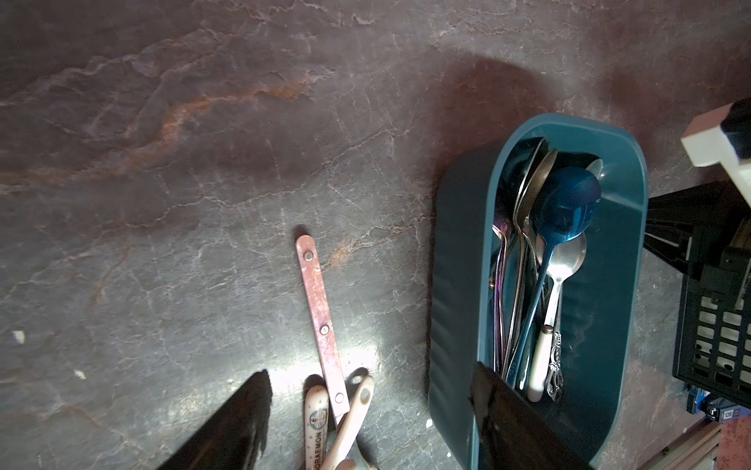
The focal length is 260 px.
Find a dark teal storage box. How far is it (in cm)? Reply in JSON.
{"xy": [600, 289], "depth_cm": 22.6}
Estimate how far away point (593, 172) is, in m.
0.207
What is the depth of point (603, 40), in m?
0.263
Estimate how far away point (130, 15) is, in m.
0.125
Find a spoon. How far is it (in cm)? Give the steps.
Location: (567, 260)
Edge pixels: (526, 393), (573, 239)
Span in pixels = sqrt((573 - 526)^2 + (393 - 239)^2) = 161 px
Physical span ≈ 14.2 cm
Depth = focal length * physical span / span in pixels = 260 * 14.2 / 161 = 22.9 cm
